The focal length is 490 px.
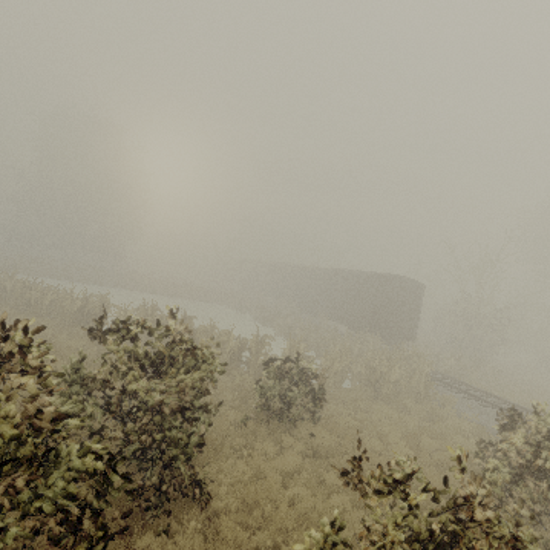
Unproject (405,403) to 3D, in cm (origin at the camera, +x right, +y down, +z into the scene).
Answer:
(484, 469, 1791)

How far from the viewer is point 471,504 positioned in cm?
443

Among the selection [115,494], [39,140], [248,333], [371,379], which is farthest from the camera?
[39,140]

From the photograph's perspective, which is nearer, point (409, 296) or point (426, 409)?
point (426, 409)

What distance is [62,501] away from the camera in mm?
4594

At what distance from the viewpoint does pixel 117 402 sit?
7.26 metres

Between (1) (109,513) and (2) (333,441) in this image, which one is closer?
(1) (109,513)

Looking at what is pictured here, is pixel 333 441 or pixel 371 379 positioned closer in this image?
pixel 333 441

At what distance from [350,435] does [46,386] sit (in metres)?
9.33

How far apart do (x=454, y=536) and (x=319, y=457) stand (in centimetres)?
709

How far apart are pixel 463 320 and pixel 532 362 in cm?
1951

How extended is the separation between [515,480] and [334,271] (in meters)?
27.1

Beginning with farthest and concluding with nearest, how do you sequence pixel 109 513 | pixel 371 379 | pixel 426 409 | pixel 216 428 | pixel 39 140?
pixel 39 140
pixel 371 379
pixel 426 409
pixel 216 428
pixel 109 513

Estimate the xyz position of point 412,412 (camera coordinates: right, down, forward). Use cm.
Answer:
(485, 476, 1694)

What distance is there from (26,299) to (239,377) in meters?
12.4

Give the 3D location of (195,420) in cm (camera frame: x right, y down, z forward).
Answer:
(-119, 223, 776)

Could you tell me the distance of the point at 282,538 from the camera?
7.80 m

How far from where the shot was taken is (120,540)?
702cm

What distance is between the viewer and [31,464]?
475 cm
